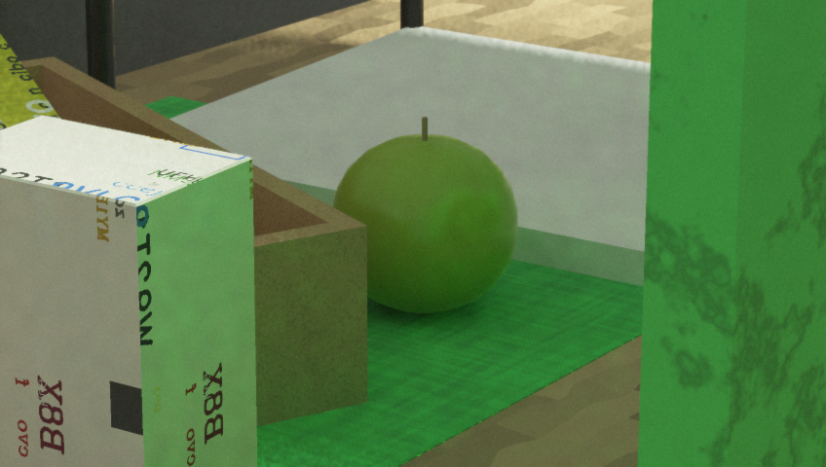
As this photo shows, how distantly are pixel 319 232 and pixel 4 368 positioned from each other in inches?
8.04

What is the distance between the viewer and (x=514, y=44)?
158.8cm

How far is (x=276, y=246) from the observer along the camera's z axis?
107.0 centimetres

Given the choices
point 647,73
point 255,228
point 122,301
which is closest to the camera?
point 122,301

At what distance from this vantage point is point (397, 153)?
118.7 cm

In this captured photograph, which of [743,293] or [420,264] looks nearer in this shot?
[743,293]

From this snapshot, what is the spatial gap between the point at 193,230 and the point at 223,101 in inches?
23.27

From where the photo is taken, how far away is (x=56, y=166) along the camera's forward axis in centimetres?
89.5

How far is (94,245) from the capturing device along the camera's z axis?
87.1 cm

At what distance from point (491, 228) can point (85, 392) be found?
0.33 m

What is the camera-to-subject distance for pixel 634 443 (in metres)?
1.08

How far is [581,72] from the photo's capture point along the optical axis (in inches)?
60.23

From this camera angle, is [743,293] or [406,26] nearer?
[743,293]

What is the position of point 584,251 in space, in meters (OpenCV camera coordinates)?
(0.078, 0.008, 1.258)

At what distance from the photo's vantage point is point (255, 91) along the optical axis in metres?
1.49

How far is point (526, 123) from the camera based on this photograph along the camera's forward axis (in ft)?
4.71

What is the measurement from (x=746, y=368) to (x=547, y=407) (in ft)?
1.93

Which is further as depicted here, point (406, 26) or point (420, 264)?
point (406, 26)

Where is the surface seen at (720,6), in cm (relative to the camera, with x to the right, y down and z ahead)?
(5.6, -4.1, 50.0)

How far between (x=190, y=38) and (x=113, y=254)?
1.10 meters

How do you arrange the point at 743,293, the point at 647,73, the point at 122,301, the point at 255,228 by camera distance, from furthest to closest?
1. the point at 647,73
2. the point at 255,228
3. the point at 122,301
4. the point at 743,293

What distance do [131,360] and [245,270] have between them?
5.8 cm

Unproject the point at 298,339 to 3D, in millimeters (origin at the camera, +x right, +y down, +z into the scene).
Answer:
(-45, 42, 1087)
